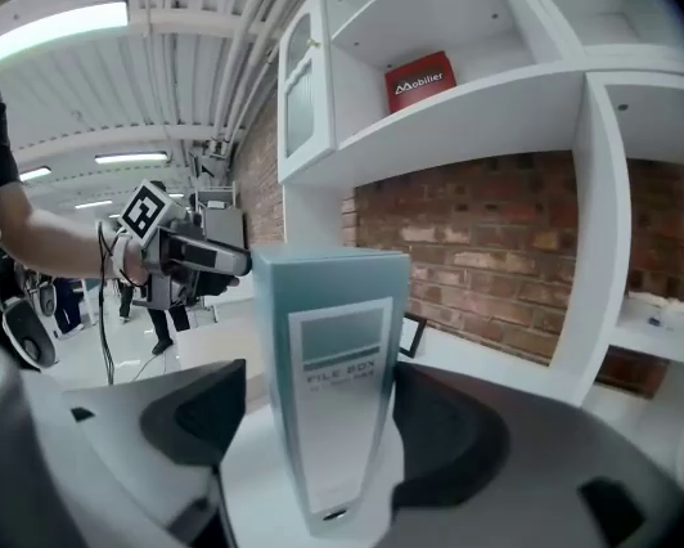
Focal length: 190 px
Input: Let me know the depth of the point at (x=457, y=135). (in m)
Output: 0.276
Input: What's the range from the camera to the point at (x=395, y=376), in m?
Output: 0.089
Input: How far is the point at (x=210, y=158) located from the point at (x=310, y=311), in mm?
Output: 4214
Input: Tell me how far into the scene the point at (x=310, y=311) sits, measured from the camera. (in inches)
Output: 2.5
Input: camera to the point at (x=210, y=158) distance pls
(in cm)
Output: 277.3
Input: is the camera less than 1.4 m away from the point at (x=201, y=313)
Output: no
